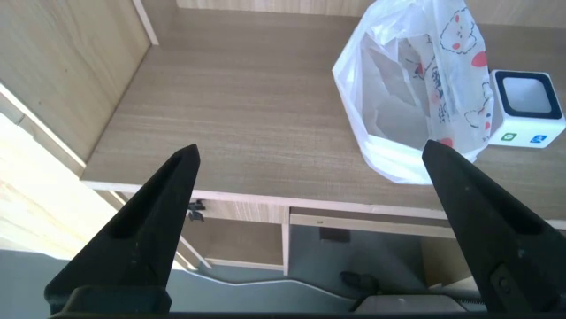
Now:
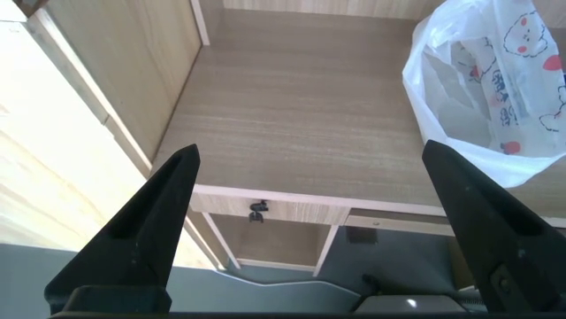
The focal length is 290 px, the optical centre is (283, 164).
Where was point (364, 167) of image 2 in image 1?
[297, 165]
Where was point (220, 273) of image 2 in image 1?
[191, 273]
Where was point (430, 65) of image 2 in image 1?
[373, 62]
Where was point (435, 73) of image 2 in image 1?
[378, 70]
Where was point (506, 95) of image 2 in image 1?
[441, 92]
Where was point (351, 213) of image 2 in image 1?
[291, 211]
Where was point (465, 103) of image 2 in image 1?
[407, 100]
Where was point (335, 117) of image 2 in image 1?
[275, 115]
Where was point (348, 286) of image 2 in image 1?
[320, 285]
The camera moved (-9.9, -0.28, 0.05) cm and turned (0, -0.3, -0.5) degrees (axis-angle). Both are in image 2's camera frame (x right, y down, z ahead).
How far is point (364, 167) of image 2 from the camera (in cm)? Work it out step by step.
Same point in image 1: (297, 165)
Lens distortion: small
Without the rotation = (297, 165) rotated by (0, 0.3, 0.5) degrees = (299, 165)
Disparity in x = 299 - 364 = -65 px
Pixels from centre = 299 - 283 = 16 px
Depth = (focal length · move right - pixels from centre · move ahead) / disparity = (290 · (-9.9) - 16 · 0.05) / (-65) = (-2871 - 0.8) / (-65) = -2871.8 / (-65) = 44.2 cm
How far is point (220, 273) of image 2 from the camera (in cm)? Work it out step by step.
Same point in image 1: (191, 273)
Lens distortion: small
Without the rotation = (191, 273) rotated by (0, 0.3, 0.5) degrees = (192, 272)
Disparity in x = 192 - 220 = -28 px
Pixels from centre = 192 - 283 = -91 px
Depth = (focal length · move right - pixels from centre · move ahead) / disparity = (290 · (-9.9) - (-91) · 0.05) / (-28) = (-2871 - (-4.55)) / (-28) = -2866.45 / (-28) = 102.4 cm
